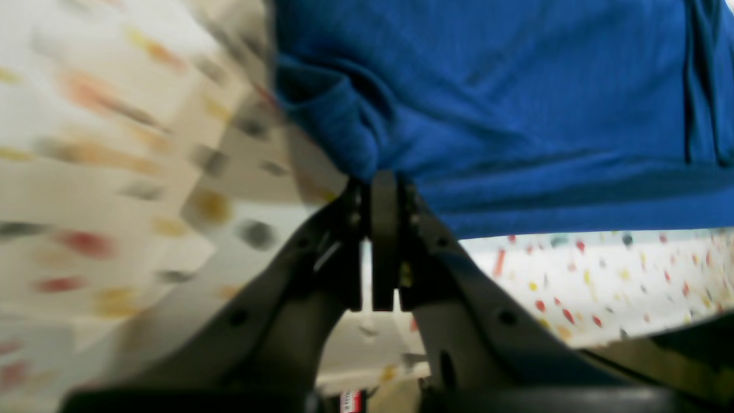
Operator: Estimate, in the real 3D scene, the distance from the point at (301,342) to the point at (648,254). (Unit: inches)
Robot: 14.0
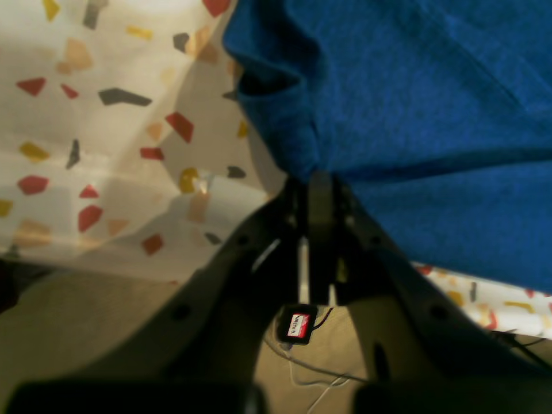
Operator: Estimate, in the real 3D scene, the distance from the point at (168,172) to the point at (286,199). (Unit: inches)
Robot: 3.0
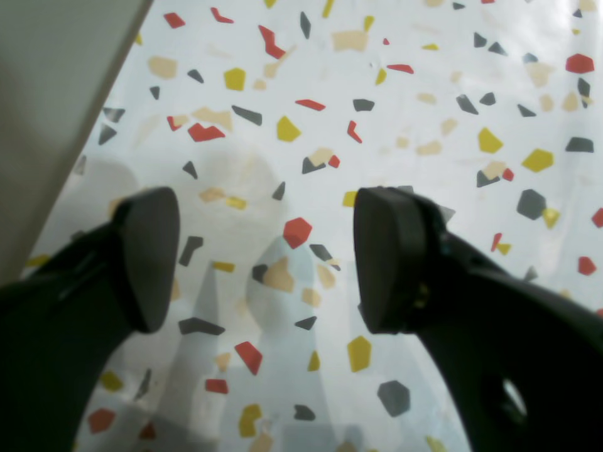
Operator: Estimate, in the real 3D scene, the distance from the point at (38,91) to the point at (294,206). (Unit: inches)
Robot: 5.7
